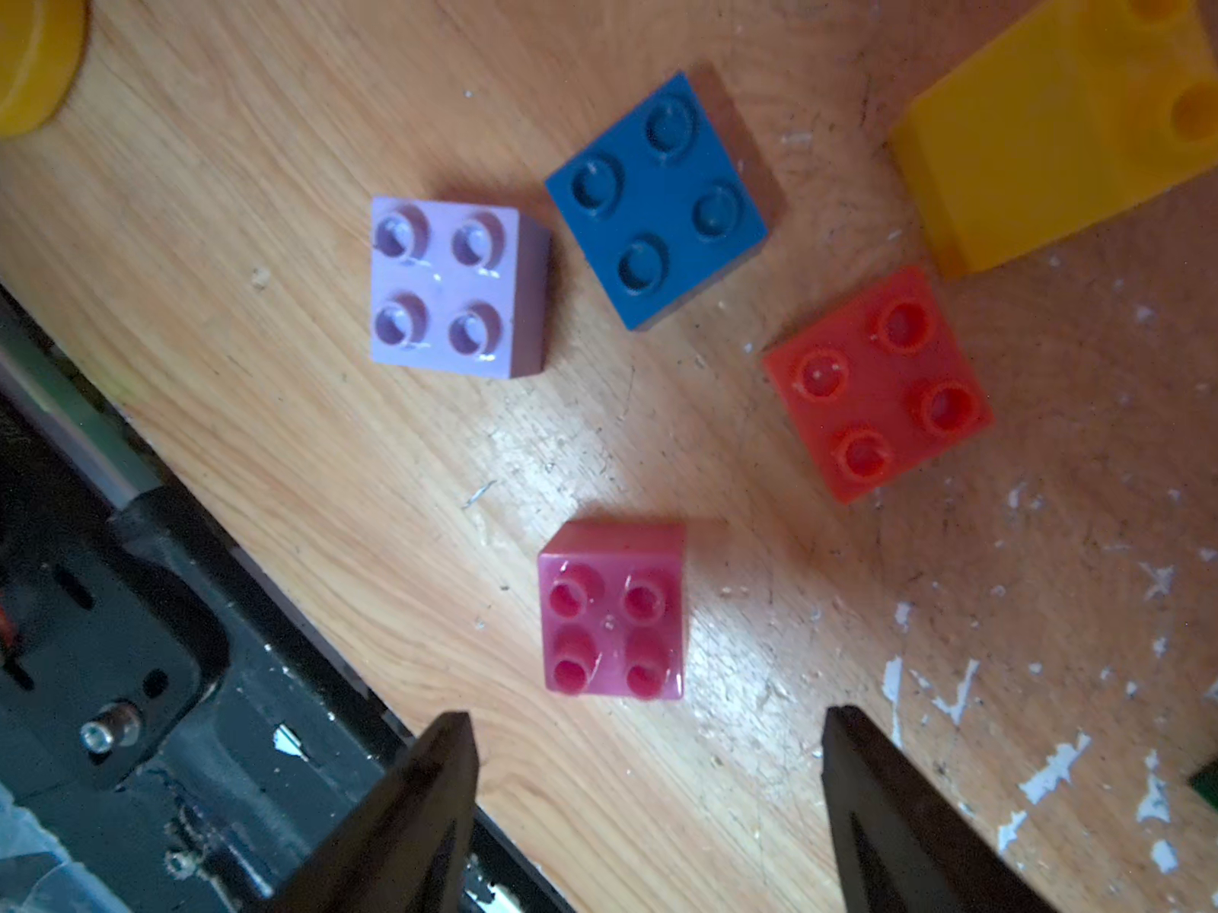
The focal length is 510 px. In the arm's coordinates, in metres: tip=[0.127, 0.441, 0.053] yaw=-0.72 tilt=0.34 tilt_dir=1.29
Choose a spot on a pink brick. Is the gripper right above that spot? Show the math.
Pink brick: at (611, 610)
Going straight down, the gripper lands at: (661, 687)
Error right in the image: about -0.011 m
Error up in the image: about 0.016 m
Image right, in the arm's axes = (cos(yaw), sin(yaw)) = (cos(-0.72), sin(-0.72)) = (0.752, -0.659)
Image up, in the arm's axes = (-sin(yaw), cos(yaw)) = (0.659, 0.752)
Move = error right * image right + error up * image up = -0.011 * (0.752, -0.659) + 0.016 * (0.659, 0.752) = (0.002, 0.019) m
Goal = tip + move = (0.127, 0.441) + (0.002, 0.019) = (0.129, 0.460) m
Distance to move = sqrt(0.002^2 + 0.019^2) = 0.019 m
Lined up (within 0.02 m)? 0.019 < 0.02, so yes
